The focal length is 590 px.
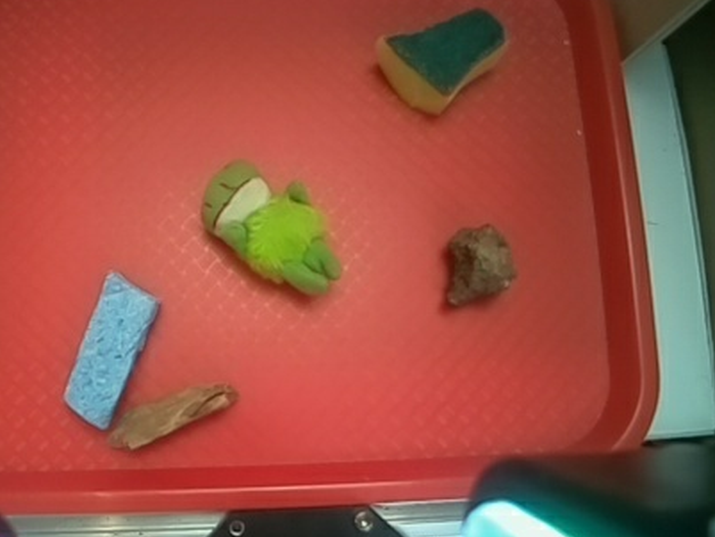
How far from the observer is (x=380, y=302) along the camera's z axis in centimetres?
30.5

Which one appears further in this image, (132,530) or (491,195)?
(491,195)

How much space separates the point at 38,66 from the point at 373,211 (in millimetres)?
193

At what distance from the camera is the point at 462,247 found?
0.295m

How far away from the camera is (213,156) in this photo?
0.997 feet

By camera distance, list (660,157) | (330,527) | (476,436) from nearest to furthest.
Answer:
1. (330,527)
2. (476,436)
3. (660,157)

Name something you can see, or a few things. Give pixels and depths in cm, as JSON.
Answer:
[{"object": "green sponge", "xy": [446, 57], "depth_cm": 30.4}]

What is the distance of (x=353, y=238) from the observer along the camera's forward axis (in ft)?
1.013

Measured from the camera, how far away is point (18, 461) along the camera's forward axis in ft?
0.836

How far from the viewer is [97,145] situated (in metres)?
0.294

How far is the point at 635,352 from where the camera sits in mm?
314

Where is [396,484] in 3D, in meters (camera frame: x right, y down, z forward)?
(0.020, 0.101, 0.274)

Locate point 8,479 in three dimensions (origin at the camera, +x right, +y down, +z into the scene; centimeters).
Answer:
(-16.6, 10.0, 25.0)

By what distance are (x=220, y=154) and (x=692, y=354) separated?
275 mm

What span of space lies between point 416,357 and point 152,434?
136 mm

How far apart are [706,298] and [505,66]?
0.169m

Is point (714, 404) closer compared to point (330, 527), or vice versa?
point (330, 527)

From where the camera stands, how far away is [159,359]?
0.912ft
